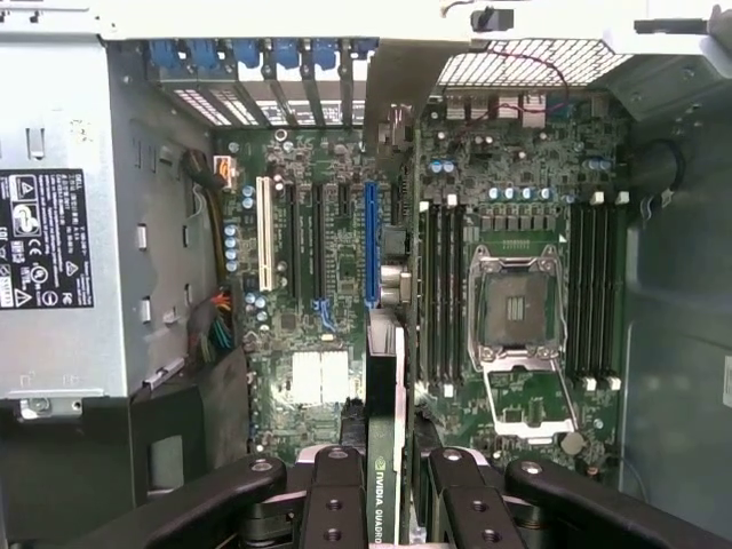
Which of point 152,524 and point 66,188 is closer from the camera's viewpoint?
point 152,524

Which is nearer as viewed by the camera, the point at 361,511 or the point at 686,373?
the point at 361,511

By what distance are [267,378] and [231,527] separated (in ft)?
0.918

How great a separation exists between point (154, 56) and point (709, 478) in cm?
40.0

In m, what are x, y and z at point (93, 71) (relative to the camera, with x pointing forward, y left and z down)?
(0.200, 0.122, -0.094)

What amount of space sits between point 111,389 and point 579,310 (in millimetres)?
334

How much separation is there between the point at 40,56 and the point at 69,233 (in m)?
0.079

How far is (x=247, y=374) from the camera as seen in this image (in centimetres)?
36.2

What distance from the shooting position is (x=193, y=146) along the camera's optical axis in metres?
0.310

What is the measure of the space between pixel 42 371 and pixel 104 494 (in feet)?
0.219

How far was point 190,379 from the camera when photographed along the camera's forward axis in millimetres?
255

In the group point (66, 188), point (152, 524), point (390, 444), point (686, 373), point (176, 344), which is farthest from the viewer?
point (686, 373)

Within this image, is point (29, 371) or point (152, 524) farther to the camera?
point (29, 371)

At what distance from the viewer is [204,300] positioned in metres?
0.307

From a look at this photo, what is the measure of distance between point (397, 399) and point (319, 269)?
233 millimetres

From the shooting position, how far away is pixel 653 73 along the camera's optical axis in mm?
258

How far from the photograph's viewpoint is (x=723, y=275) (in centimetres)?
26.7

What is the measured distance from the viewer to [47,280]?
8.16 inches

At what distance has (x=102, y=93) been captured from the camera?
7.94 inches

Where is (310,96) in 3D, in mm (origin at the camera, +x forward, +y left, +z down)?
(275, 33, -112)

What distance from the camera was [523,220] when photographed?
0.353 metres

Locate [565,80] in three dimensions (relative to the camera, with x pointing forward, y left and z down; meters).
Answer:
(0.302, -0.136, -0.135)

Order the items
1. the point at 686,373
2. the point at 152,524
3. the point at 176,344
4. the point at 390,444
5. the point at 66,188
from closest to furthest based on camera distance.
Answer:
the point at 152,524, the point at 390,444, the point at 66,188, the point at 176,344, the point at 686,373
